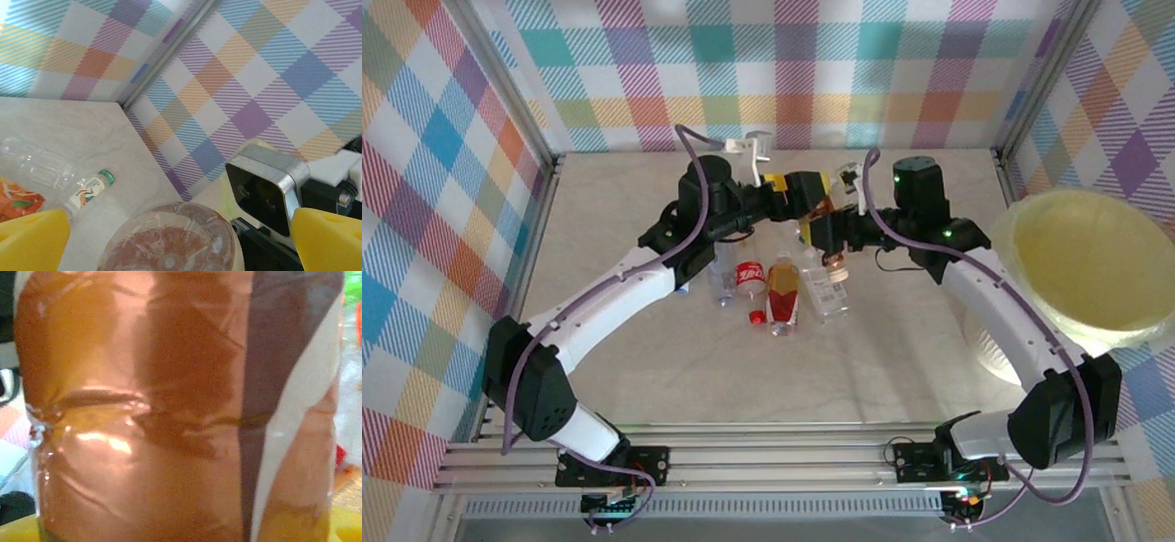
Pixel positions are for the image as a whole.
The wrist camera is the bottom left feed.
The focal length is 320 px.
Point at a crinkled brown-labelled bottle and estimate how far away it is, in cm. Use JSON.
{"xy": [173, 393], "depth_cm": 4.9}
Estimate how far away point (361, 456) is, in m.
0.34
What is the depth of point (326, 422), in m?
0.06
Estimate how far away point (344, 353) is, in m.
0.41
